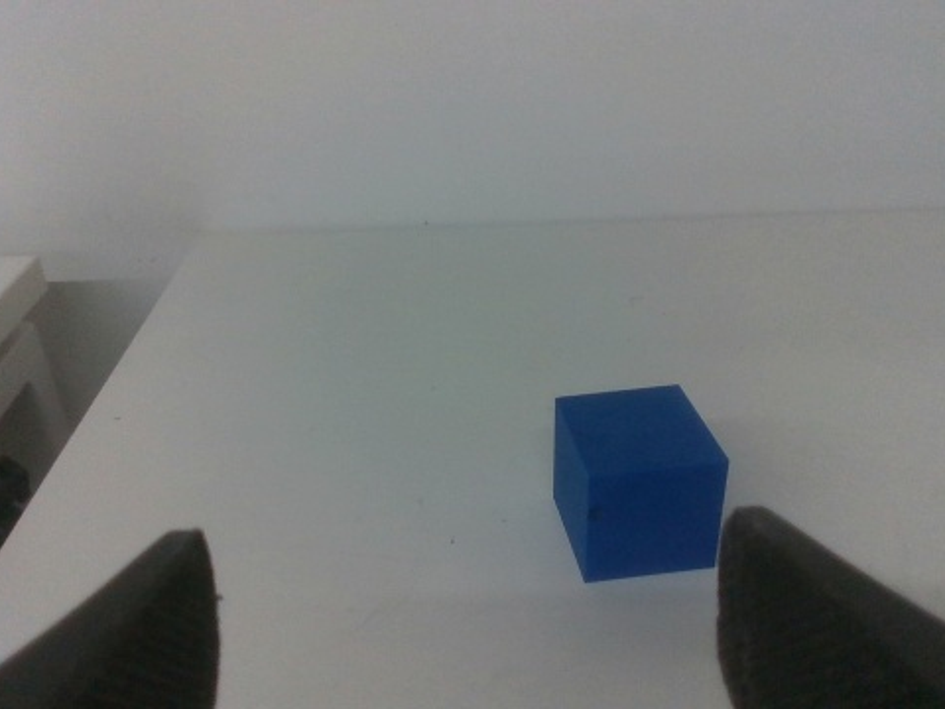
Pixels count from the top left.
Counting only the direction the gripper points, the blue cube is ahead of the jaw tips by 17.6 cm.
